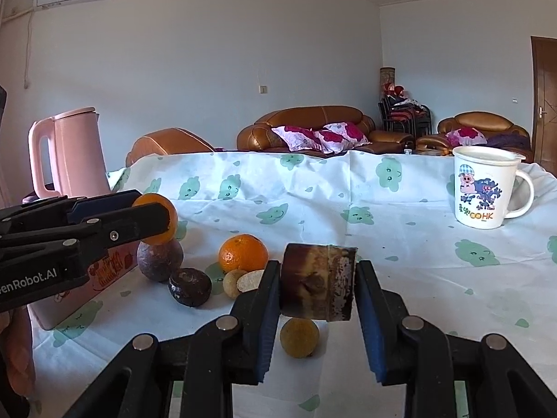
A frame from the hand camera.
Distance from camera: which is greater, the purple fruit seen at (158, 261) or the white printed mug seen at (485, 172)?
The more distant is the white printed mug.
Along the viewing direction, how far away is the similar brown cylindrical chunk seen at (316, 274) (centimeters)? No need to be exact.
About 11 centimeters from the camera.
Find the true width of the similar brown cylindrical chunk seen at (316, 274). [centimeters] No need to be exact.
Close to 3 centimeters.
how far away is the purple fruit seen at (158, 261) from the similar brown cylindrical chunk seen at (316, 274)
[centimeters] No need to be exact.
Looks like 19 centimeters.
